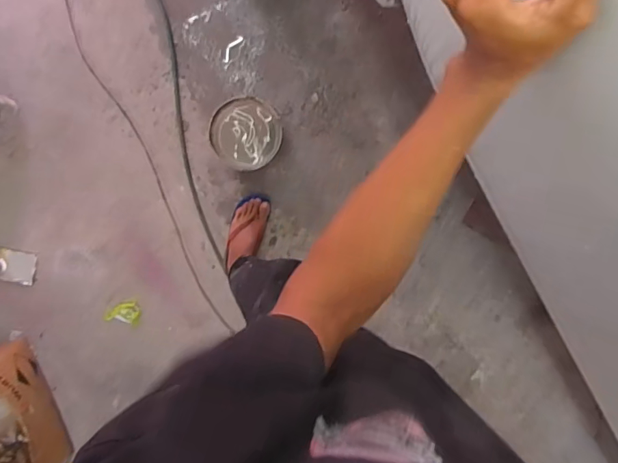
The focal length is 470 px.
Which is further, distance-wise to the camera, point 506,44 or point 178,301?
point 178,301

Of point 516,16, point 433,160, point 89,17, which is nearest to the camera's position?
point 516,16

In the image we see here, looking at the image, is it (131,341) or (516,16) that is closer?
(516,16)

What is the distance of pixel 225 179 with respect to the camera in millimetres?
1462

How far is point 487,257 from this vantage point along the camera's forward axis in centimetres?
153.7

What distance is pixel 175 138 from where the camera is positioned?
4.754ft

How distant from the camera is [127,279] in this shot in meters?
1.517

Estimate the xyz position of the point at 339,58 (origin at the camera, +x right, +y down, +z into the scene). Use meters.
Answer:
(0.093, -0.548, 1.438)

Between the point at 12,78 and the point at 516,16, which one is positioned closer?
the point at 516,16

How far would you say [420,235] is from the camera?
41.4cm

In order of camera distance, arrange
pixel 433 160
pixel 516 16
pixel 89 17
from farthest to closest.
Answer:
1. pixel 89 17
2. pixel 433 160
3. pixel 516 16

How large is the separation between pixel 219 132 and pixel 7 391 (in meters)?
0.974

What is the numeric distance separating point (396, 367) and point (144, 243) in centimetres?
120.7

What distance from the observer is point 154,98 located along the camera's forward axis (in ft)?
4.778

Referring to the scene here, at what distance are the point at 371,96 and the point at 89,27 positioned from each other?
36.85 inches

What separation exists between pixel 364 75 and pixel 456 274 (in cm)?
68.8

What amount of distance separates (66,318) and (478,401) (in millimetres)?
1358

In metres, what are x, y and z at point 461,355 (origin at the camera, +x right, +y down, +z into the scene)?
(0.472, 0.379, 1.593)

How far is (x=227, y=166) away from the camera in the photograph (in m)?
1.440

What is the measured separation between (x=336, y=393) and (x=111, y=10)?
57.98 inches

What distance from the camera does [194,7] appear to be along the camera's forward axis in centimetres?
142.8

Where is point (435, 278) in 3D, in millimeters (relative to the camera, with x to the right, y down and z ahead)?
(392, 138, 1565)

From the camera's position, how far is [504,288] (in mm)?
1548
